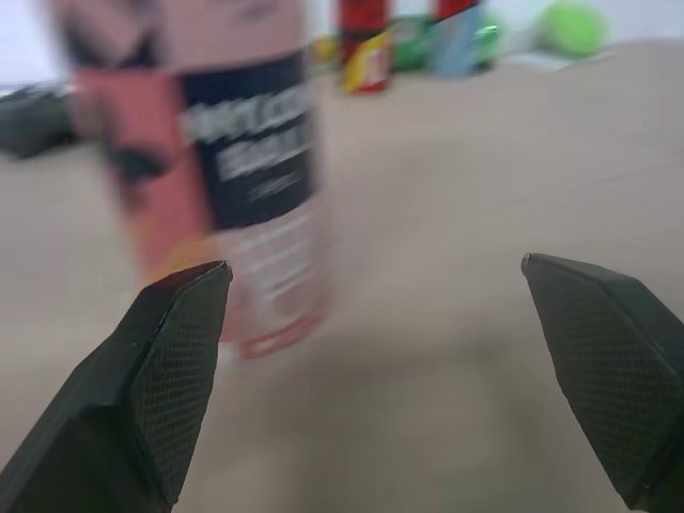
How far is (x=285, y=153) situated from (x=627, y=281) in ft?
0.28

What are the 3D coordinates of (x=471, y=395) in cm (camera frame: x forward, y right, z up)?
(12.1, 3.7, -4.1)

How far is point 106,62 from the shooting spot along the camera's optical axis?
0.298ft

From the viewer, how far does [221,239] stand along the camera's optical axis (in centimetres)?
11.4

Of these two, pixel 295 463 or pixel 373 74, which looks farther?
pixel 373 74

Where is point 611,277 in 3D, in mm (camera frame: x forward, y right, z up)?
(74, 48, -4)

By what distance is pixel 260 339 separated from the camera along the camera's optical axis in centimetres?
13.8

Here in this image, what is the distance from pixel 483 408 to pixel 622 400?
53mm

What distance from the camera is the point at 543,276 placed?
0.304 feet

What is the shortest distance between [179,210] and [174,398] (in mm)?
55

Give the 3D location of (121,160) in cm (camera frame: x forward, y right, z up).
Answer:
(10.4, -5.5, 2.3)

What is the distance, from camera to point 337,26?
1.271 ft

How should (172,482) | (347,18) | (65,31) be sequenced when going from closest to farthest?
(172,482) < (65,31) < (347,18)

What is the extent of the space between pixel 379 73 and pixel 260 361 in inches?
13.61

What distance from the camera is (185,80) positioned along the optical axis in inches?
3.66

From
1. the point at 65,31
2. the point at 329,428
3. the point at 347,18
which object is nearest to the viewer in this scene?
the point at 65,31

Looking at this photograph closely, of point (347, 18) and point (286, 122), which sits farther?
point (347, 18)

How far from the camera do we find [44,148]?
0.31m

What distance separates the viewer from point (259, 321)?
0.440 feet

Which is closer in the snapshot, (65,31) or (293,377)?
(65,31)

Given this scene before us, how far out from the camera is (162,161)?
10.1 centimetres

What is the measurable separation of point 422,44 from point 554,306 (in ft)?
1.49

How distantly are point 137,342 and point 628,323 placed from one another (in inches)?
2.96
